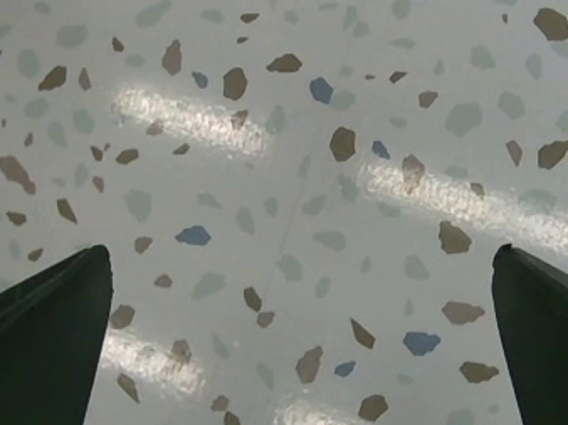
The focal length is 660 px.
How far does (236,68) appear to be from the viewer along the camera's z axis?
374mm

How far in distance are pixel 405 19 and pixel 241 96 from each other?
0.101 metres

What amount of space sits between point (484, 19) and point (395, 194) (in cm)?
10.7

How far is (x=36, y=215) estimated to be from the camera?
38.7 centimetres

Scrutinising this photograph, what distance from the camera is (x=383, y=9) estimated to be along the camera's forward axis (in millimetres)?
362

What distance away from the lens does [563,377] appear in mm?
109

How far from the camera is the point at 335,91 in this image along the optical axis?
1.191 feet

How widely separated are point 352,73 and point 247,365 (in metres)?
0.169

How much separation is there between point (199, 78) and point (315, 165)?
0.277ft

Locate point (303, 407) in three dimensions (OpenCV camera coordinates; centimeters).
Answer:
(1.0, 10.2, 35.2)

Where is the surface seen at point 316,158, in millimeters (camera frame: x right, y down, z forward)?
(18, -30, 362)

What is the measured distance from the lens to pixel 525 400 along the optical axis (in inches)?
5.10

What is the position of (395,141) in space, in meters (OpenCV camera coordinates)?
(0.061, -0.038, 0.355)

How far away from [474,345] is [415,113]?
0.126m

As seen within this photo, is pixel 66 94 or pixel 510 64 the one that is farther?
pixel 66 94

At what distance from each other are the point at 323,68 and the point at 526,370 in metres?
0.263

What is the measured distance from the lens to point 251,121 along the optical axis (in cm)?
37.0

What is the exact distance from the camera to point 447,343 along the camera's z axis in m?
0.342

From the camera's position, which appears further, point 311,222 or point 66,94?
point 66,94

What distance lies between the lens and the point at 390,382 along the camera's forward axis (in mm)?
345

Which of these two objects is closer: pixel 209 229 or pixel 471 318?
pixel 471 318
